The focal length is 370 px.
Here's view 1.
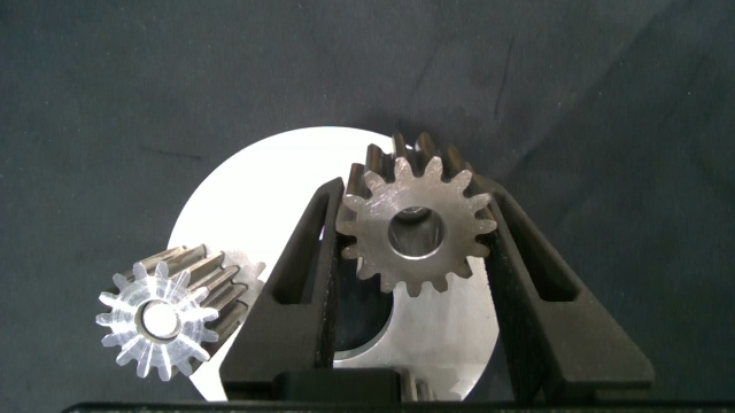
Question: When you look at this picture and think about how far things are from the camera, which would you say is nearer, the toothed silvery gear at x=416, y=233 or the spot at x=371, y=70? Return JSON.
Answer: {"answer": "toothed silvery gear at x=416, y=233"}

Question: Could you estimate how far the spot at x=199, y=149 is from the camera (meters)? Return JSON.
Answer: {"answer_m": 0.151}

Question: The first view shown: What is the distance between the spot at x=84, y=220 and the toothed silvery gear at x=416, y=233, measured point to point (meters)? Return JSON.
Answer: {"answer_m": 0.143}

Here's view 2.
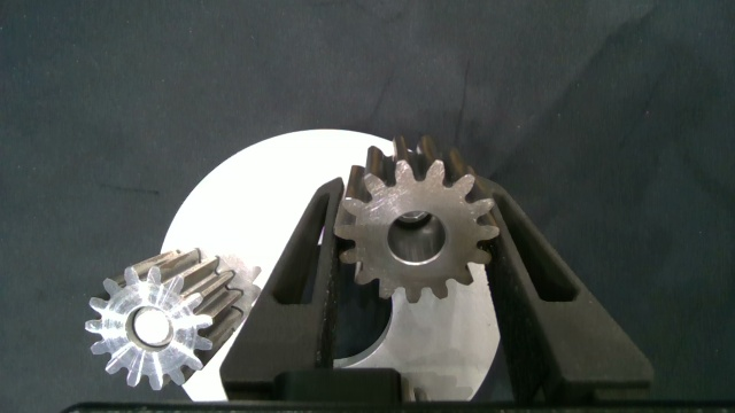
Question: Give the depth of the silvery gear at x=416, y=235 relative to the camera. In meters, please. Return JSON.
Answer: {"answer_m": 0.103}

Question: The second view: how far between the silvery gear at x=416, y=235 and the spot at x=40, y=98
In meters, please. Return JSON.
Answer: {"answer_m": 0.158}

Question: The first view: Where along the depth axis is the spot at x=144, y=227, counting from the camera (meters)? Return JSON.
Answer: {"answer_m": 0.156}

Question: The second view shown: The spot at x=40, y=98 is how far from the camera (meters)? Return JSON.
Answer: {"answer_m": 0.146}

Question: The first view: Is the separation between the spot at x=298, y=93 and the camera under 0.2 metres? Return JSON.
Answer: {"answer": true}

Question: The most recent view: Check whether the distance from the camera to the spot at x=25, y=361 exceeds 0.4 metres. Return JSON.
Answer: {"answer": false}

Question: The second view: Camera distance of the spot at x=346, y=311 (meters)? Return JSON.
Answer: {"answer_m": 0.150}

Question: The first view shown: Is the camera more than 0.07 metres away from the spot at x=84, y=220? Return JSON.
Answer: {"answer": true}

